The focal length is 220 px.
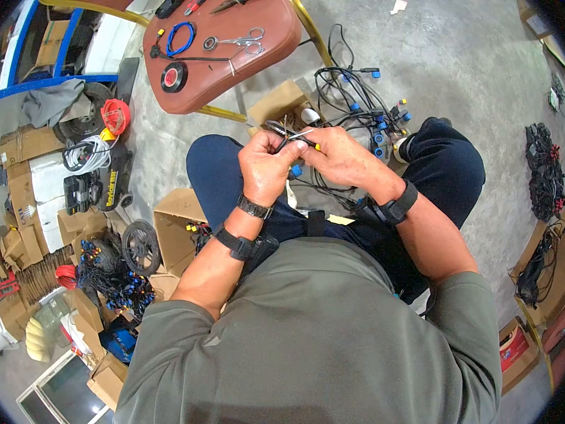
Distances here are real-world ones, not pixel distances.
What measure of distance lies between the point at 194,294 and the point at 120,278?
1.368m

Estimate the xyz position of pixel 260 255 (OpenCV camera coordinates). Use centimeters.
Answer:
(-3.8, 7.4, 36.6)

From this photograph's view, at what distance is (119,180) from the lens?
1.112 metres

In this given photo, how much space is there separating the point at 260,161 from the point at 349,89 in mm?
586

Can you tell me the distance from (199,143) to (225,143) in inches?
2.09

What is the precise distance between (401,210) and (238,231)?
238 millimetres

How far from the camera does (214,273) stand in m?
0.317

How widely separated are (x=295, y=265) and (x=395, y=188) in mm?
177

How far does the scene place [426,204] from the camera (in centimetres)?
26.0

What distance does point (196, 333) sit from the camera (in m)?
0.230

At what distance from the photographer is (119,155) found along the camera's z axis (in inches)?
39.18

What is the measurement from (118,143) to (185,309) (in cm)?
122.3

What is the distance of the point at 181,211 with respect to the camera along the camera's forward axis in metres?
0.746

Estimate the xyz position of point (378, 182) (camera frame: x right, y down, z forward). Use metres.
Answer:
(0.130, -0.040, 0.274)

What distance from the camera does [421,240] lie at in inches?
10.23

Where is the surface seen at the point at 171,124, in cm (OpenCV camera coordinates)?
(-56.2, -45.6, 94.4)

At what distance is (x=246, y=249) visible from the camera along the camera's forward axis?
1.087 ft

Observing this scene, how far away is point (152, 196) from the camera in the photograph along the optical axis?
1.180 metres
